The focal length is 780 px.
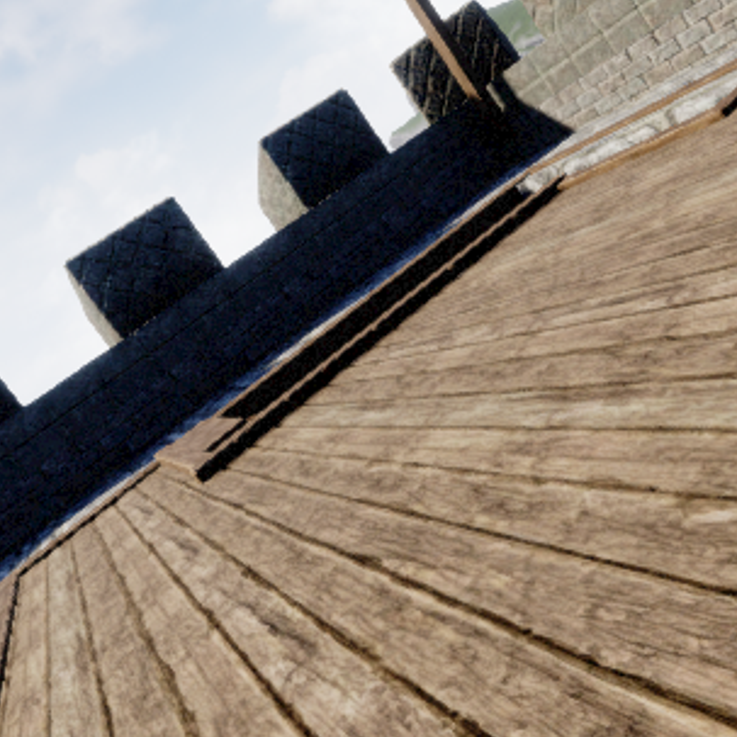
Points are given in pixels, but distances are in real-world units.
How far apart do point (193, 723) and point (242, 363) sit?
6.46 metres

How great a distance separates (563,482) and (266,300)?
688 cm

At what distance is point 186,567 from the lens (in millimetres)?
3173

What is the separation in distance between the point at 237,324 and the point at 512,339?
559 centimetres

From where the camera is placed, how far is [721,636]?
1120mm

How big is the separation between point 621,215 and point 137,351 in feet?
18.1

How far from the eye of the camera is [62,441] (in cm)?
756

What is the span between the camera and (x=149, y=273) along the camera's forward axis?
8.23 m

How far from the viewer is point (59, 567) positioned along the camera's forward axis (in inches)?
198

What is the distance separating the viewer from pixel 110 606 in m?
3.39

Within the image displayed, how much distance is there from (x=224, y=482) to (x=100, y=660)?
1364 millimetres

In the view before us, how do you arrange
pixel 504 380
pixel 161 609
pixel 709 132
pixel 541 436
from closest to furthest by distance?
pixel 541 436
pixel 504 380
pixel 161 609
pixel 709 132

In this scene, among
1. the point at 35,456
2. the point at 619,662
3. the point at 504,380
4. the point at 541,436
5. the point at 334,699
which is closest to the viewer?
the point at 619,662

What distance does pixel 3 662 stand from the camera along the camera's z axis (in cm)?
368

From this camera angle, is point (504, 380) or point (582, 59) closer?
point (504, 380)

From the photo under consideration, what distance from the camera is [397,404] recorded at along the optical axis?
328cm

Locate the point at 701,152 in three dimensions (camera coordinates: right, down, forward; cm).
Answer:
(166, -109, 378)

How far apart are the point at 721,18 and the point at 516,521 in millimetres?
6421

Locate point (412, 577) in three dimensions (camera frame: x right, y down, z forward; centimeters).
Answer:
(10, 48, 187)

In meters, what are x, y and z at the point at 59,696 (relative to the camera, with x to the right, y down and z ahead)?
(-1.06, 1.11, 2.77)

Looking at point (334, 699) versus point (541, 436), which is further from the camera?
point (541, 436)

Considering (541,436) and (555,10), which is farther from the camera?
(555,10)

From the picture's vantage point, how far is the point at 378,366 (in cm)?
423
